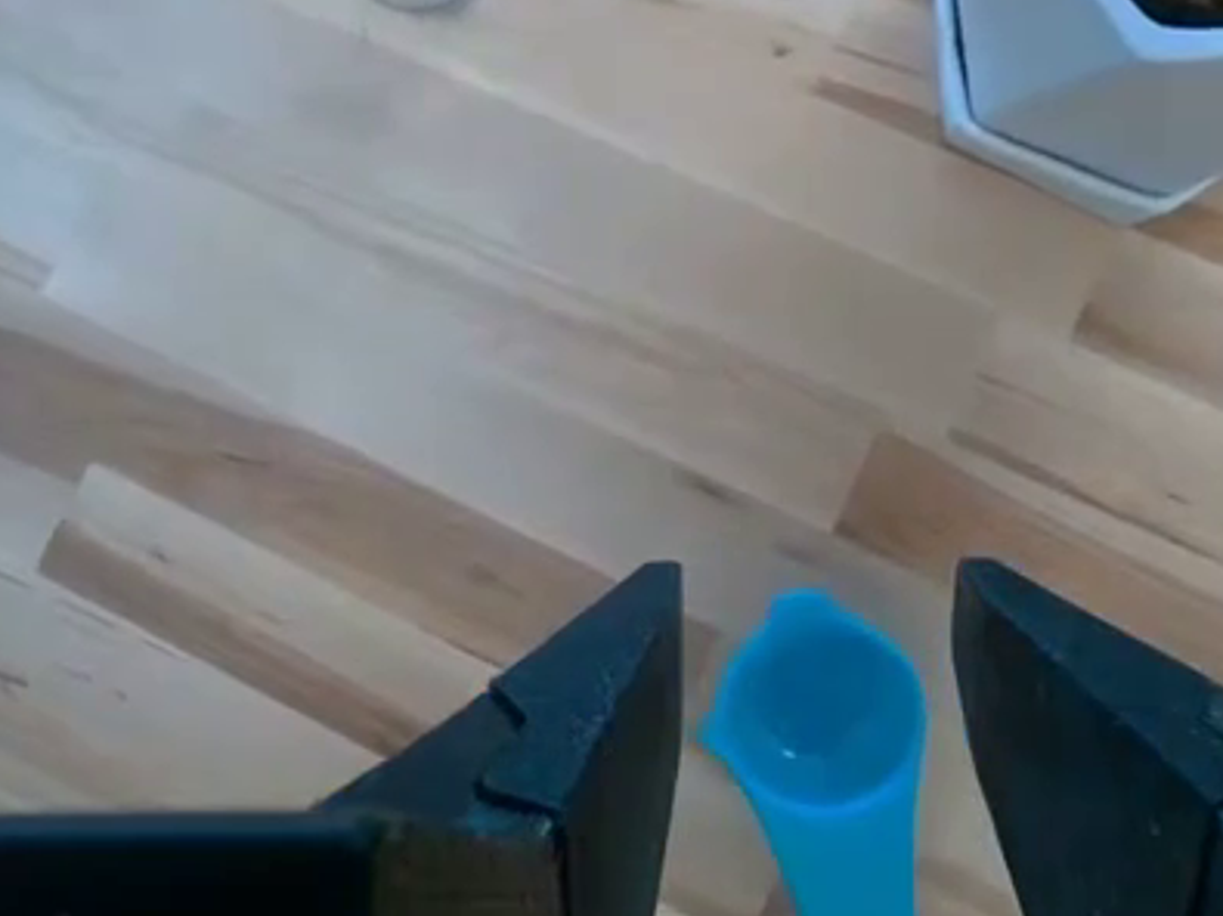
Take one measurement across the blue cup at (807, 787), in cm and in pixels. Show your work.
Actual size ≈ 5.2 cm
Edges: (741, 787), (918, 787)
Apparent size = 918 − 741 = 177 px
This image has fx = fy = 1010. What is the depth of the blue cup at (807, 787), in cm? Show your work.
Depth = focal length × actual size ÷ apparent size = 1010 × 5.2 ÷ 177 = 29.7 cm
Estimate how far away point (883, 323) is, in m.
0.34
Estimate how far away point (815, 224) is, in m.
0.34
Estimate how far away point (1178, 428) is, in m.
0.33
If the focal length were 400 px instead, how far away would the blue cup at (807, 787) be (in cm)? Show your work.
Depth = focal length × actual size ÷ apparent size = 400 × 5.2 ÷ 177 = 11.8 cm
